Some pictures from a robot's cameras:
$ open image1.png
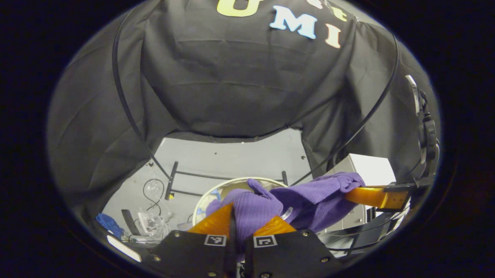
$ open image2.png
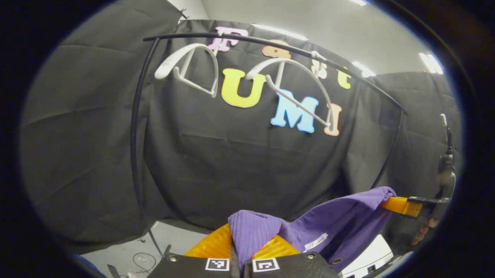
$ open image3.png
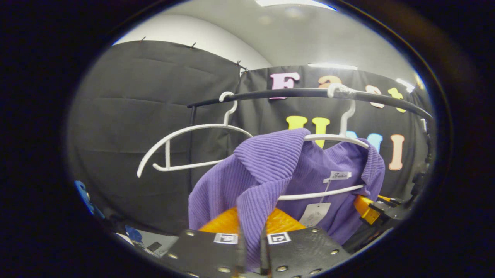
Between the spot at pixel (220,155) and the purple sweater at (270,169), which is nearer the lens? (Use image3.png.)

the purple sweater at (270,169)

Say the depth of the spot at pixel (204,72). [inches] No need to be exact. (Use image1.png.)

29 inches

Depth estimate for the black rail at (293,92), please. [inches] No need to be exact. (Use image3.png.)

8 inches

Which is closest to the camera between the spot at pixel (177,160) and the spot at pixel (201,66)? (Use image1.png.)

the spot at pixel (201,66)

